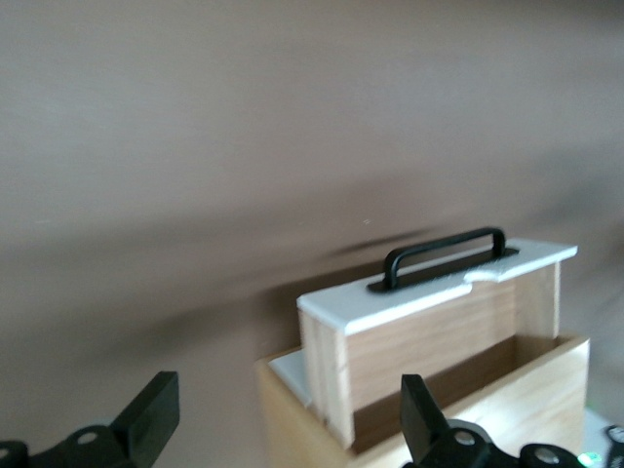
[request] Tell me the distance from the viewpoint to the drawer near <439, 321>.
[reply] Around 45.3cm.
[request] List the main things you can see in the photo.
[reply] A box with an attached handle stands against a plain wall, with two dark gripper fingers in the foreground.
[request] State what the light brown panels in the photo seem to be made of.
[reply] They seem to be made of wood, judging by their pale colour and visible grain.
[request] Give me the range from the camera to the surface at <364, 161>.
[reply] 49.8cm.
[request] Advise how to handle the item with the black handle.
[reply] Grip the handle's raised bar firmly and move it slowly, keeping the gripper clear of the box's edges.
